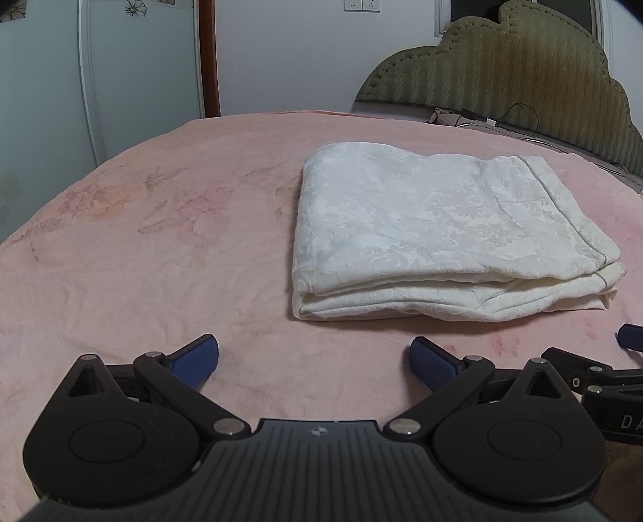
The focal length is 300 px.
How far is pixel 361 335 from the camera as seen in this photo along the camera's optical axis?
0.16m

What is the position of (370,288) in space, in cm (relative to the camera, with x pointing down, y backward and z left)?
(0.9, -14.7, -2.6)

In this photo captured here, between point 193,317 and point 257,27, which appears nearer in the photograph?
point 193,317

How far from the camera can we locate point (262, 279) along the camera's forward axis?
191mm

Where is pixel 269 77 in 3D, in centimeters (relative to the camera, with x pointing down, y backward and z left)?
(-96.7, -124.5, 24.9)

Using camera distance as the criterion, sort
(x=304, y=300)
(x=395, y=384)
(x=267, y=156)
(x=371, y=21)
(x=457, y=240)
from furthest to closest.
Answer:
(x=371, y=21) → (x=267, y=156) → (x=457, y=240) → (x=304, y=300) → (x=395, y=384)

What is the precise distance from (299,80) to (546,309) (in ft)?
4.84

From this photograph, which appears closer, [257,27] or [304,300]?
[304,300]

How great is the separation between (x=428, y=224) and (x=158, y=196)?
0.28m

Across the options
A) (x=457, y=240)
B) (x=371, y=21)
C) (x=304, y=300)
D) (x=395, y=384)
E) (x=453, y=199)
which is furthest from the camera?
(x=371, y=21)

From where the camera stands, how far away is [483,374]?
3.18 inches

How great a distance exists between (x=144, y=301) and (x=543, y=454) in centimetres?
20.7

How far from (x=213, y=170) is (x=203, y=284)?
0.21 meters

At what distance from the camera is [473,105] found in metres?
1.14

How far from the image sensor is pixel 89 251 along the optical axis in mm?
208

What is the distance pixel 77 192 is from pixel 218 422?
1.329ft

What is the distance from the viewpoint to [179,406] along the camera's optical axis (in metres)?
0.07

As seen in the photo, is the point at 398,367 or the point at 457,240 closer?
the point at 398,367

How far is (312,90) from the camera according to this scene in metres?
1.27

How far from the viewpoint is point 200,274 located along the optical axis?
193 millimetres

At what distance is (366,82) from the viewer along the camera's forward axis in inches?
47.12

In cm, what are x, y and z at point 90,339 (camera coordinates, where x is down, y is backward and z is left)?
(4.1, -13.7, 13.8)

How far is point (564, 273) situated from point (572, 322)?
3.8cm
